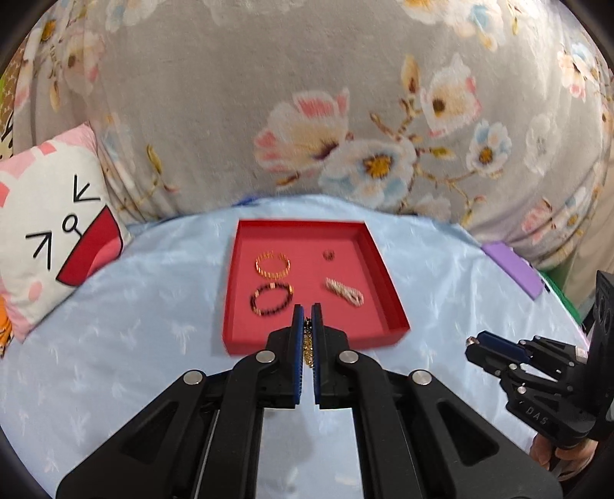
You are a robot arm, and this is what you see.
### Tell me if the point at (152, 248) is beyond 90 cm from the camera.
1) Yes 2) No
2

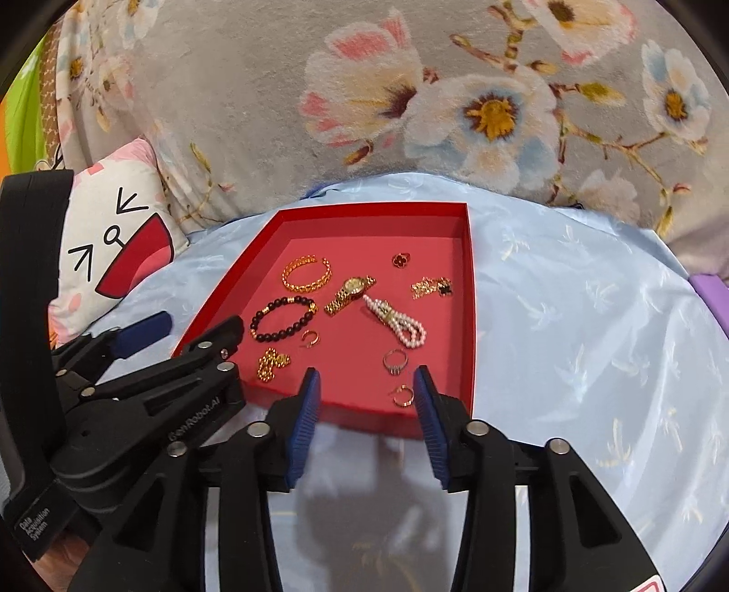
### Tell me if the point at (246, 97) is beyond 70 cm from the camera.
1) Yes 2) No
2

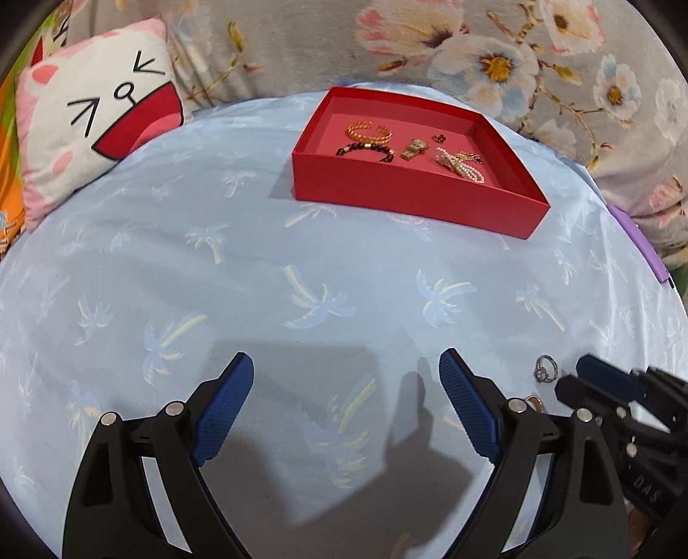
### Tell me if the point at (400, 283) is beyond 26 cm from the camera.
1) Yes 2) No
2

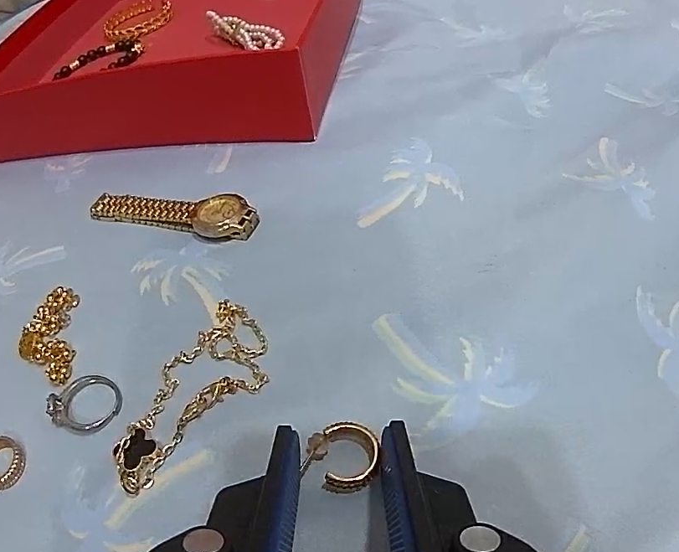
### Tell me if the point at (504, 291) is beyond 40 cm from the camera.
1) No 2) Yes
1

